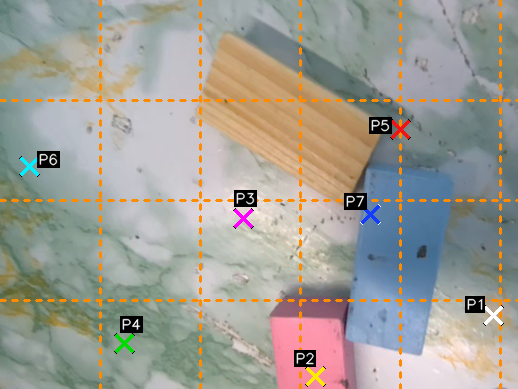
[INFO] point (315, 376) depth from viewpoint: 5 in
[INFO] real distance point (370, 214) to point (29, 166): 6 in
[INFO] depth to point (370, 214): 5 in
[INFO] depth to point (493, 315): 5 in
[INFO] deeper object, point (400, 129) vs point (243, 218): Point (243, 218)
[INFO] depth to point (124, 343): 8 in
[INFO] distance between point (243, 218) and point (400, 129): 3 in
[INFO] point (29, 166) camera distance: 7 in
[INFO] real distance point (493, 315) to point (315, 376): 3 in
